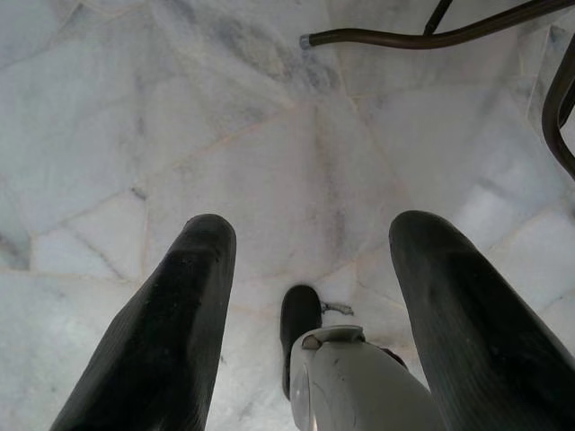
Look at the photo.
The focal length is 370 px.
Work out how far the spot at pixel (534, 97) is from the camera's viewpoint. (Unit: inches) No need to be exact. 29 in
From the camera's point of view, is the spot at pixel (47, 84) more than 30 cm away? yes
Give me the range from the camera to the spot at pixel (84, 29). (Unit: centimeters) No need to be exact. 71 cm
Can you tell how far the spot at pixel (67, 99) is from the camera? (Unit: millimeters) 689 mm
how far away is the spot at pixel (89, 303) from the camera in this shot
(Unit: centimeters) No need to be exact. 65 cm
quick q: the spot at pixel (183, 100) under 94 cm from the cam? yes
